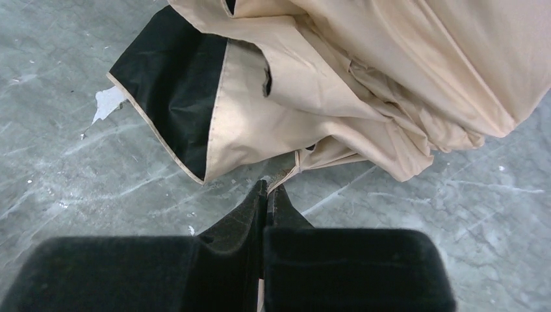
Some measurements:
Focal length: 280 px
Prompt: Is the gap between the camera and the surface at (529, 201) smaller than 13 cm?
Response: No.

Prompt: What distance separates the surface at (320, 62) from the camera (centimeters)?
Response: Around 11 cm.

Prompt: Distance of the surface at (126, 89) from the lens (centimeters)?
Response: Around 12 cm.

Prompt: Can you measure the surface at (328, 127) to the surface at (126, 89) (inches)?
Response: Around 4 in.

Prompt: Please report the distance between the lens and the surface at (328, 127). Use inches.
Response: Around 5 in.

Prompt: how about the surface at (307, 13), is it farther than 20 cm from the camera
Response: No.

